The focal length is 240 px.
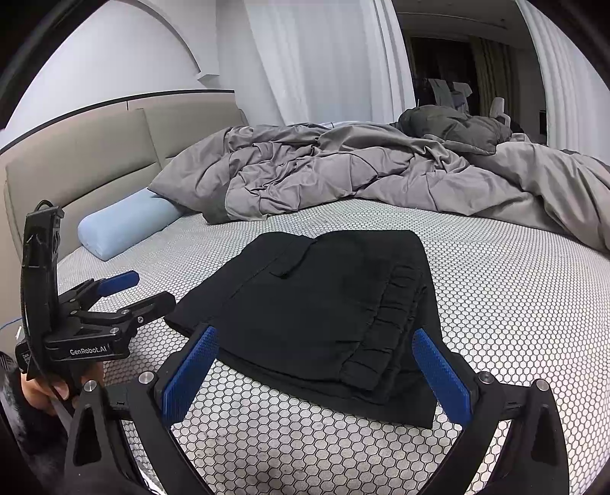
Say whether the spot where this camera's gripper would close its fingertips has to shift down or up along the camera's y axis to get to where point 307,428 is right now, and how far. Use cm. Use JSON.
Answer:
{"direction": "down", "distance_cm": 10.2}

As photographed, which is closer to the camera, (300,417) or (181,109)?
(300,417)

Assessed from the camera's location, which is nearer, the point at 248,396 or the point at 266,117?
the point at 248,396

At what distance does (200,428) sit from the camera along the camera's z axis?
155 mm

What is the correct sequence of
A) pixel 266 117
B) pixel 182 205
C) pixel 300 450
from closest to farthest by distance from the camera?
pixel 300 450 < pixel 182 205 < pixel 266 117

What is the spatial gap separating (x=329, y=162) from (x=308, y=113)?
1.241m

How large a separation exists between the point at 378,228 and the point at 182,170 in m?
0.805

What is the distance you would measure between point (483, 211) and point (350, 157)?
1.390 ft

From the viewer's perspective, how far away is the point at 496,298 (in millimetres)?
244

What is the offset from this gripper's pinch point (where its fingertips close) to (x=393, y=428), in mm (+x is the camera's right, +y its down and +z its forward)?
(64, 100, 18)

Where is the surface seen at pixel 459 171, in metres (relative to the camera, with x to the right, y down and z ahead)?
(0.408, -0.244, 0.530)

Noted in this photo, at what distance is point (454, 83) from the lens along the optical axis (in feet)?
6.939

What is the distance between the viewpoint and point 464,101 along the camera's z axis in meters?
2.208

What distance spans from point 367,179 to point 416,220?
23.3 centimetres

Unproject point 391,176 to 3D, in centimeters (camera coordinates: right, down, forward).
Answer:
(23.1, -24.4, 63.4)

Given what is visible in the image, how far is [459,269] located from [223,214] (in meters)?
0.649

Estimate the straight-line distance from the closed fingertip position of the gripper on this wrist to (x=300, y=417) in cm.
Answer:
10.5

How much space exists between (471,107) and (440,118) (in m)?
3.016

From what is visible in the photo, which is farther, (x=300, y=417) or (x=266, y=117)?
(x=266, y=117)

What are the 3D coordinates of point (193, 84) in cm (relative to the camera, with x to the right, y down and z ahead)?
(-104.4, -153.2, 143.6)

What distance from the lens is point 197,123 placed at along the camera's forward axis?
1.452 meters

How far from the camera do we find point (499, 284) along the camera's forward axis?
0.868 feet

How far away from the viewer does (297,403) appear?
0.590ft

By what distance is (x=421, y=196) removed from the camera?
56.1cm

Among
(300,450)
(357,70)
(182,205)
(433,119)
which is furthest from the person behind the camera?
(357,70)

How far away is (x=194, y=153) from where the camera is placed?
2.799 ft

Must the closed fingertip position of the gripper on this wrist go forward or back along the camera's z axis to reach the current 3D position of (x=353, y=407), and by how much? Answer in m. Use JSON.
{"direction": "forward", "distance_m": 0.034}
